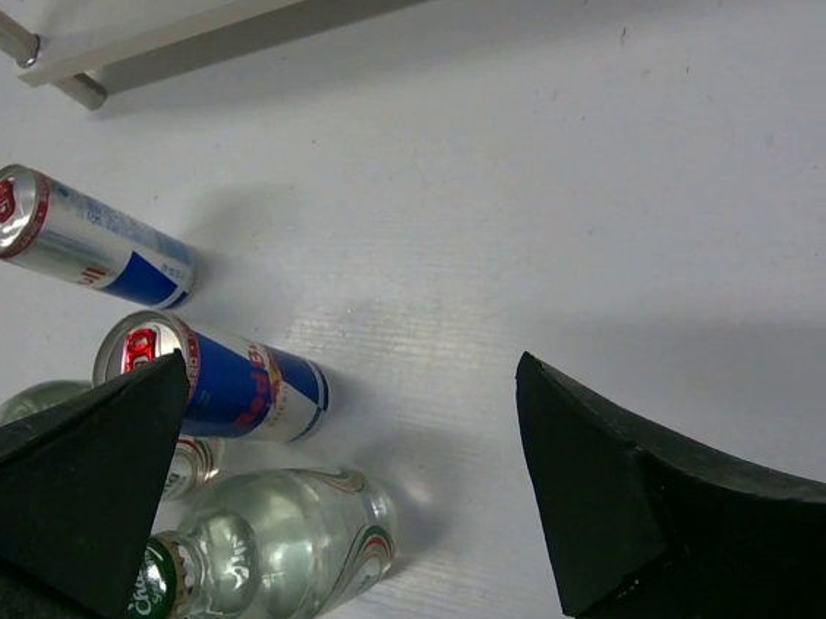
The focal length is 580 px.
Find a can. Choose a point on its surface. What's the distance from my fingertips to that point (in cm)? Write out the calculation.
Where the fingertips would meet: pixel (348, 371), depth ~ 14.9 cm
Can: pixel (37, 223), depth ~ 29.7 cm
Forward = object depth - fingertip depth = 29.7 - 14.9 = 14.8 cm
Right of the fingertips ~ -16.7 cm
Down from the fingertips ~ -5.8 cm
Straight-line distance = sqrt(forward**2 + right**2 + down**2) = sqrt(14.8**2 + (-16.7)**2 + (-5.8)**2) = 23.1 cm
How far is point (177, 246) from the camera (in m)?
0.397
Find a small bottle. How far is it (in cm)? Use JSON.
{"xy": [271, 548], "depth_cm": 20.7}
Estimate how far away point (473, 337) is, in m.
0.326
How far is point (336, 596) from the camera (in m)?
0.237
